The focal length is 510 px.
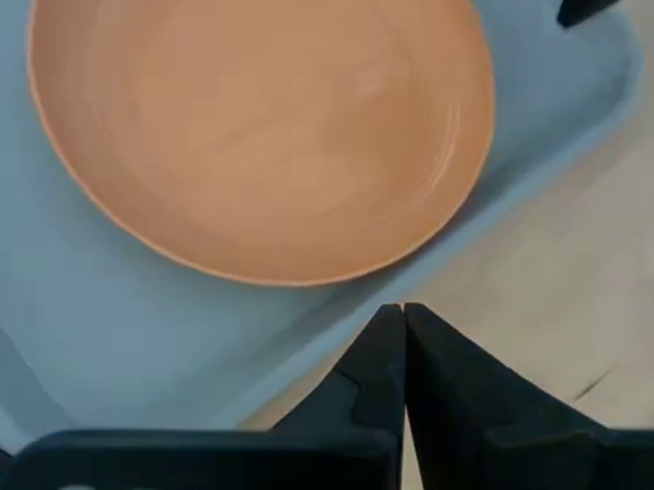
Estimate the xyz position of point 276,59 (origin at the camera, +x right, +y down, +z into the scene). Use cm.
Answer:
(-3.0, -11.2, 30.7)

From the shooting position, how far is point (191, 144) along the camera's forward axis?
0.935 ft

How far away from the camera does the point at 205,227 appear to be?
273 millimetres

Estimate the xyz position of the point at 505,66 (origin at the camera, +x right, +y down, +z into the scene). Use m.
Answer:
(0.125, -0.125, 0.350)

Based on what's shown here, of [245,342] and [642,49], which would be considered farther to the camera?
[642,49]

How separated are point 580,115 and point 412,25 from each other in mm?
136

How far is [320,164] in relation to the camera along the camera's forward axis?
0.301 meters

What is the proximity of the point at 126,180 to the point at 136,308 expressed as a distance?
6.6 centimetres

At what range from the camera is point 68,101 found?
0.261m

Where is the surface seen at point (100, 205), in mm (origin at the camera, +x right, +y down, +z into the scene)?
(-108, -19, 246)

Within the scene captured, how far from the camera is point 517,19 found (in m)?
0.360

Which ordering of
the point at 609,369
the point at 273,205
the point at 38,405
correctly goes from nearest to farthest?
the point at 38,405 → the point at 273,205 → the point at 609,369

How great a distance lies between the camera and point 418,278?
28.4cm

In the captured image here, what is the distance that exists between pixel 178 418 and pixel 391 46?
25.4 cm

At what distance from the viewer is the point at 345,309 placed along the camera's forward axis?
27.7 cm

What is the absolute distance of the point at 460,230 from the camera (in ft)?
0.964

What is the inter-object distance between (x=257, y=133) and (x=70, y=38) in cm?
10.7

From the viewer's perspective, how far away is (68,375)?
0.252 meters

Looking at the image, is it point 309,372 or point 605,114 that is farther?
point 605,114

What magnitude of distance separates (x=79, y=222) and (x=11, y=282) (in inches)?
1.65

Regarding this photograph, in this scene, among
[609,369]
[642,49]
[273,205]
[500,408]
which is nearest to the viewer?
[500,408]

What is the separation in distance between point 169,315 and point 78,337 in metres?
0.044

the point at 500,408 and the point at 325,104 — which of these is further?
the point at 325,104
